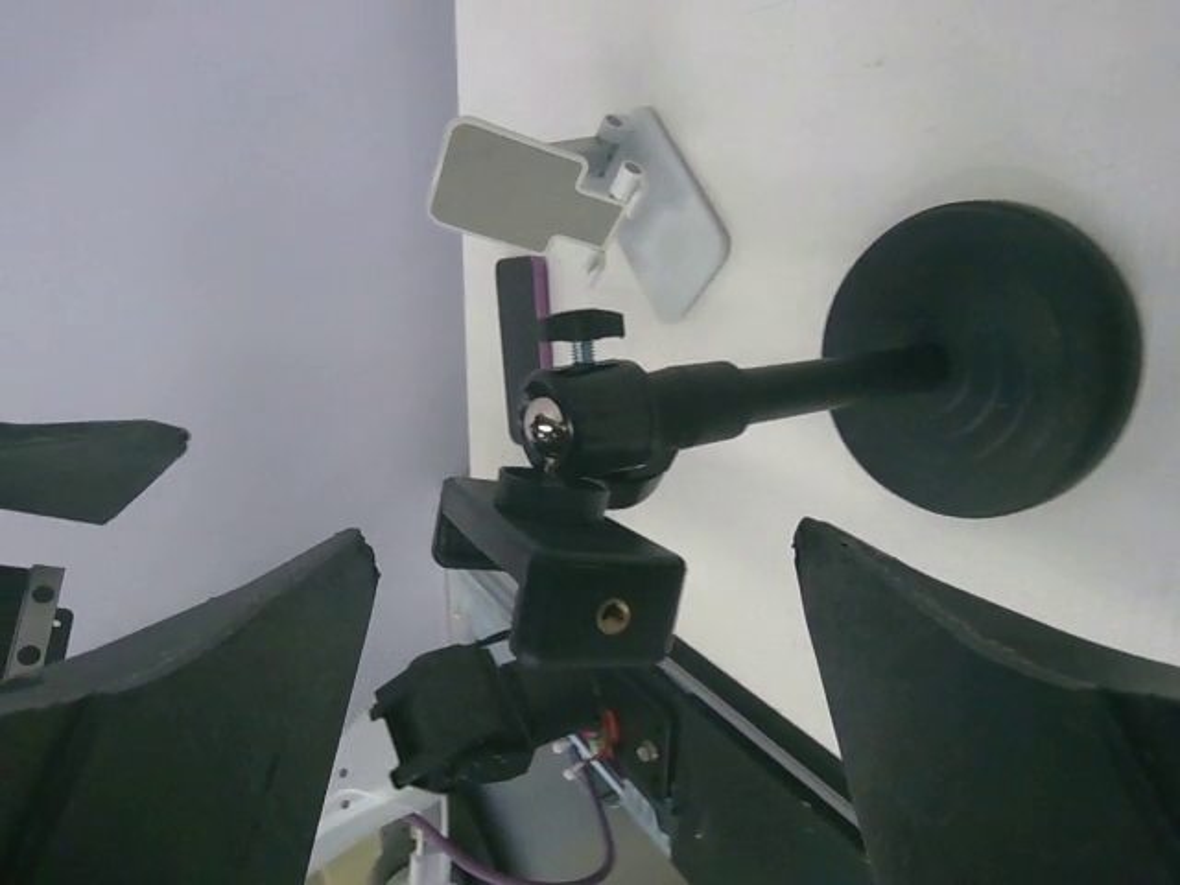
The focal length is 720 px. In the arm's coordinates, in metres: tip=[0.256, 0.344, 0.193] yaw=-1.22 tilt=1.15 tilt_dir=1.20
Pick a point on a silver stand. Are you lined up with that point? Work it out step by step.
Silver stand: at (554, 194)
Where the gripper would land if lowered vertically: (585, 537)
Gap right in the picture ≈ -0.210 m
Gap up in the picture ≈ 0.094 m
Picture right, in the arm's axes = (cos(yaw), sin(yaw)) = (cos(-1.22), sin(-1.22)) = (0.344, -0.939)
Picture up, in the arm's axes = (-sin(yaw), cos(yaw)) = (0.939, 0.344)
Move = gap right * picture right + gap up * picture up = -0.210 * (0.344, -0.939) + 0.094 * (0.939, 0.344) = (0.016, 0.230) m
Target = tip + move = (0.256, 0.344) + (0.016, 0.230) = (0.272, 0.574) m
Distance to move = sqrt(0.016^2 + 0.230^2) = 0.231 m
Lined up (within 0.02 m)? 0.231 >= 0.02, so no
